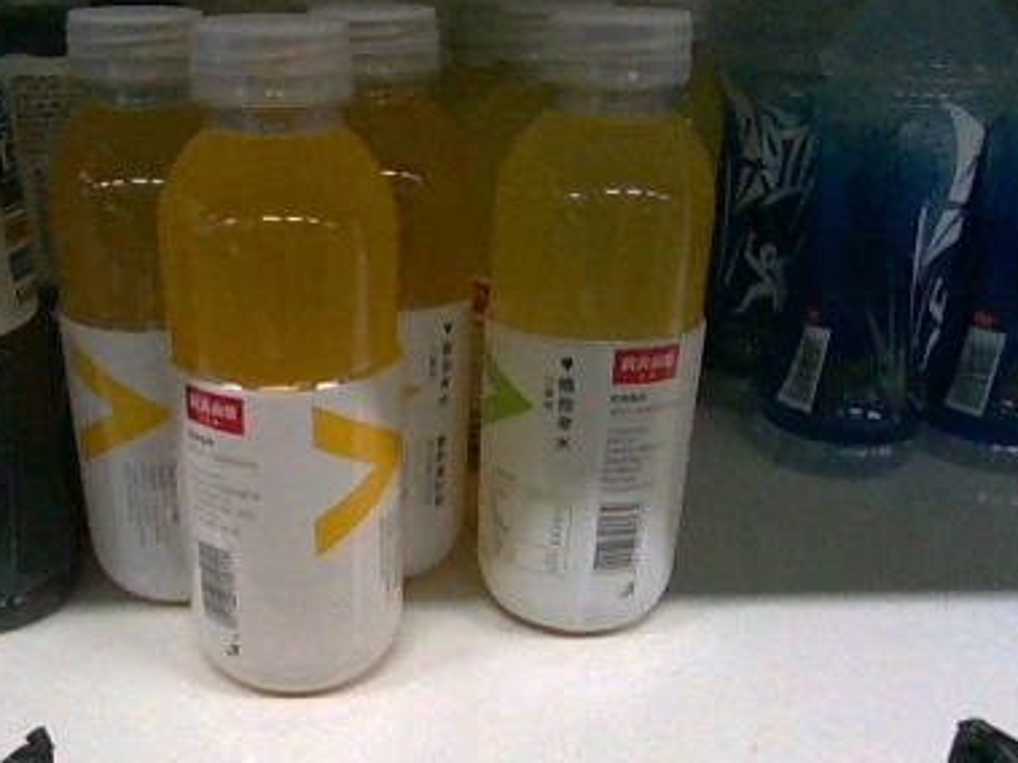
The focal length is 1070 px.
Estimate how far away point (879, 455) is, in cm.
44.5
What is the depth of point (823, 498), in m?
0.435
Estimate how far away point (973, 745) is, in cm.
9.3
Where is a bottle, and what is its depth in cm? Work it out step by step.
Location: (594, 331)
Opposite edges: (573, 630), (618, 9)
Span in pixels = √((618 - 573)² + (630 - 9)²) = 623 px
Physical span ≈ 18.0 cm
Depth = focal length · physical span / span in pixels = 1070 · 18.0 / 623 = 30.9 cm
